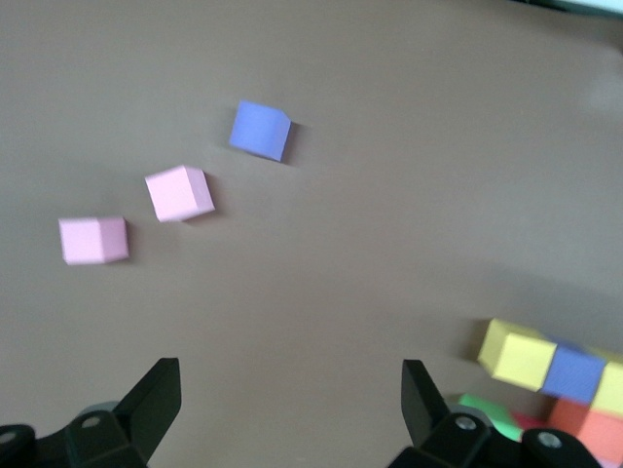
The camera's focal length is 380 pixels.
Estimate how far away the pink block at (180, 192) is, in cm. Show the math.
Actual span ~ 7.9 cm
Edge pixels: (153, 201), (207, 185)
Span in the image = sqrt((207 - 153)**2 + (201 - 185)**2) = 56 px
Distance = focal length * actual span / span in the image = 380 * 7.9 / 56 = 53.6 cm
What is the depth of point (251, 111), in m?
0.50
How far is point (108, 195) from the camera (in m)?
0.59
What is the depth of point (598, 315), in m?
0.53
